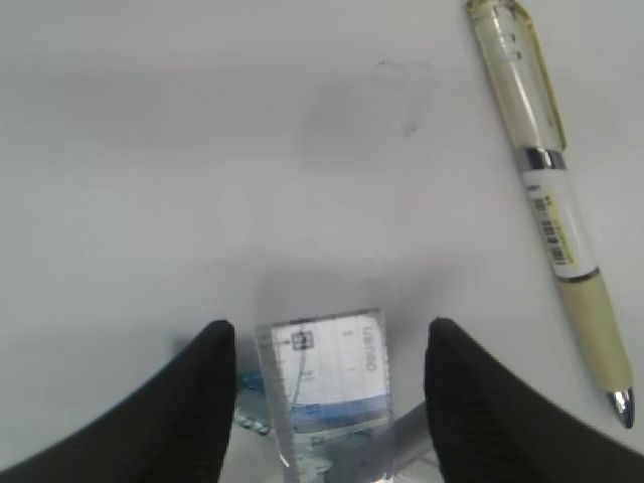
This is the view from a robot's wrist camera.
If the hand keeps moving straight where it points, how far until the fingertips are level with the beige pen located at (543, 181)? Approximately 31 millimetres
lateral offset of the beige pen located at (543, 181) from the gripper fingers? 58 millimetres to the right
What vertical jog, in the gripper's frame, puts the fingertips in line with the beige pen located at (543, 181)? 35 millimetres up
